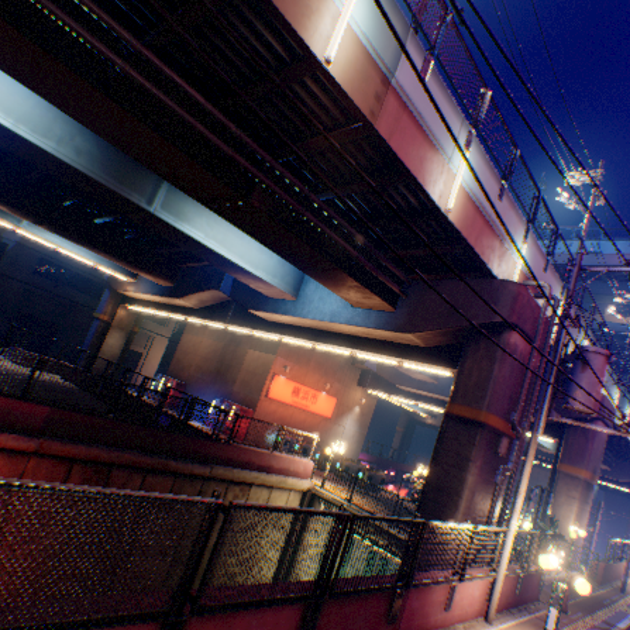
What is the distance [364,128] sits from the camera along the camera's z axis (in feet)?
31.6

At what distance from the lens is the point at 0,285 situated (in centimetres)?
4025

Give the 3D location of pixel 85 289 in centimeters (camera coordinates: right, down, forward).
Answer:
(-2216, -239, 4543)

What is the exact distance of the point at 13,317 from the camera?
135 ft

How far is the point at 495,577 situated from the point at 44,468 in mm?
12777

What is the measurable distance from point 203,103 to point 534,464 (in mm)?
66521

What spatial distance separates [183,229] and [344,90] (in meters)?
9.25

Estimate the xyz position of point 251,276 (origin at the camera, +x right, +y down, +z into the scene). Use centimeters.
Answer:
(-260, -158, 1927)

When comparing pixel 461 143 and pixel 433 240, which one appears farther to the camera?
pixel 433 240

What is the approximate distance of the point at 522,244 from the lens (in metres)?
15.3

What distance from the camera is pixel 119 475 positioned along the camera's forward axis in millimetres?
15004

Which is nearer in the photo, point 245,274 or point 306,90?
point 306,90

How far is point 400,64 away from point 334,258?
5680 mm

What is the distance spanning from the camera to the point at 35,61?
8876 millimetres

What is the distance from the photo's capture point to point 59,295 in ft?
142

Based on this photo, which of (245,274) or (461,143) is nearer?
(461,143)

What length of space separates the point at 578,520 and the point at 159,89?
26653 millimetres

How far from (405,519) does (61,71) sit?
1020cm

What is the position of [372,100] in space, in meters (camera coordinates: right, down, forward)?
(1.22, -4.38, 9.35)

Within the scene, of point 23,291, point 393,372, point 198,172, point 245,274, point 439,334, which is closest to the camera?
point 198,172

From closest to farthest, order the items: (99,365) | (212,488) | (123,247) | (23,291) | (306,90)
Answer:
(306,90), (212,488), (123,247), (99,365), (23,291)

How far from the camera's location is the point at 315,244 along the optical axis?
1334 centimetres

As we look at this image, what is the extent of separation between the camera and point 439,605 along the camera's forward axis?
9009 millimetres
